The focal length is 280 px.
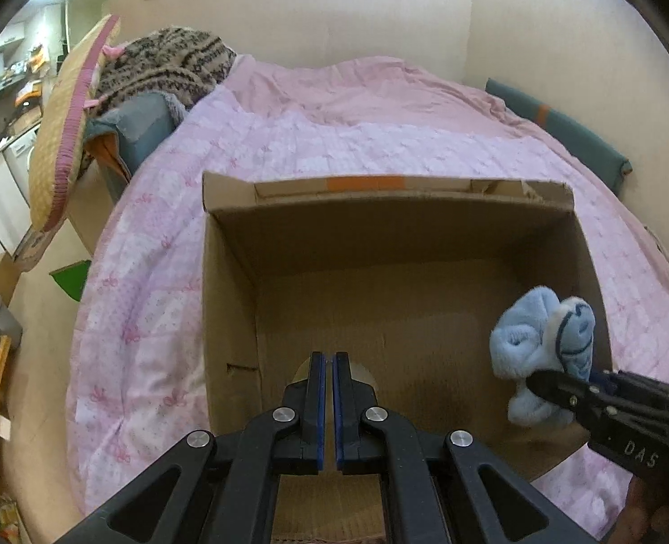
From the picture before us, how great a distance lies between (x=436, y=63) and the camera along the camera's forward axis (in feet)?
4.142

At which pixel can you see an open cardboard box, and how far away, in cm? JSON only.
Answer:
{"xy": [228, 296], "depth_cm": 15.9}

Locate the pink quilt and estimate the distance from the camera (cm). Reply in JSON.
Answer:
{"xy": [331, 130], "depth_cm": 71.1}

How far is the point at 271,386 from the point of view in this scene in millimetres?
207

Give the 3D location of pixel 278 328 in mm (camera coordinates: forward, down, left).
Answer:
(225, 47, 47)

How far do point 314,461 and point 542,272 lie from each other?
0.270 m

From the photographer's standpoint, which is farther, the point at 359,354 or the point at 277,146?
the point at 277,146

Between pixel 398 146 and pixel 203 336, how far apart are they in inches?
24.62

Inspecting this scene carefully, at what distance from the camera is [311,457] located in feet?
0.203

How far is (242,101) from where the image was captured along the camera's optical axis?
2.219 feet

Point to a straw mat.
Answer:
[62, 130]

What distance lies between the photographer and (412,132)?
2.355 feet

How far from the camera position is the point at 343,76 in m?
1.098

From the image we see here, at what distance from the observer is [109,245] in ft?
0.872

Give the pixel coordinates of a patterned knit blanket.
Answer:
(174, 63)

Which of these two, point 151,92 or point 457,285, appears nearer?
point 457,285

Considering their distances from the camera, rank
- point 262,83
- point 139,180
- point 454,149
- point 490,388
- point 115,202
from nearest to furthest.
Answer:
point 490,388, point 139,180, point 115,202, point 454,149, point 262,83

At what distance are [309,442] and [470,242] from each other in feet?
0.690

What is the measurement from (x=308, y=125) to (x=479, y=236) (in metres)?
0.647

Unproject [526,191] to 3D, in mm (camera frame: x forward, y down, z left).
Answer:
(232, -87, -203)

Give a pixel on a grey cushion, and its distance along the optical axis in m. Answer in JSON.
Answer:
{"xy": [138, 121], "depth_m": 0.334}

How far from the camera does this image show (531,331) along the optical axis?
5.42 inches

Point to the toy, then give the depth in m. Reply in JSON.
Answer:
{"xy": [542, 341], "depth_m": 0.130}
